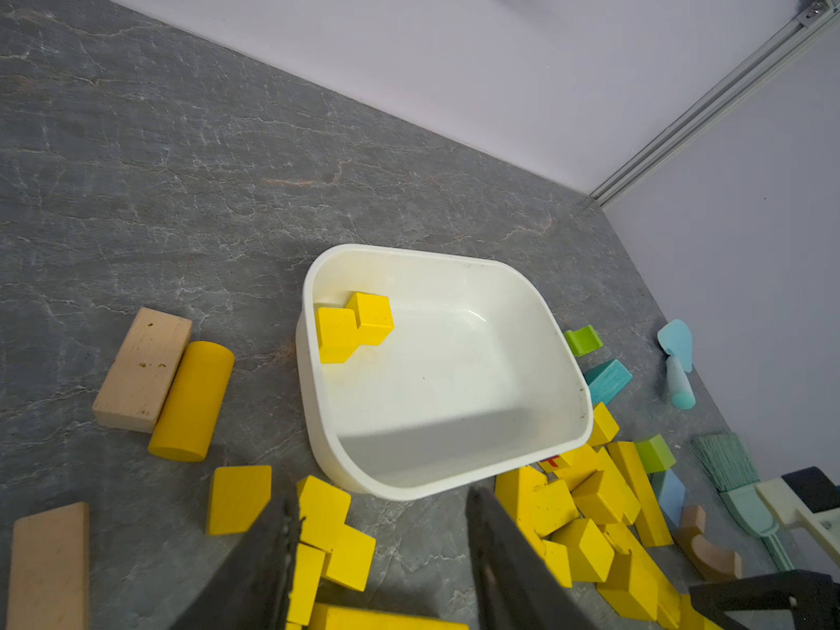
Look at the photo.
farthest of the yellow cylinder seen at (187, 423) and the smooth white plastic tub seen at (463, 401) ... smooth white plastic tub
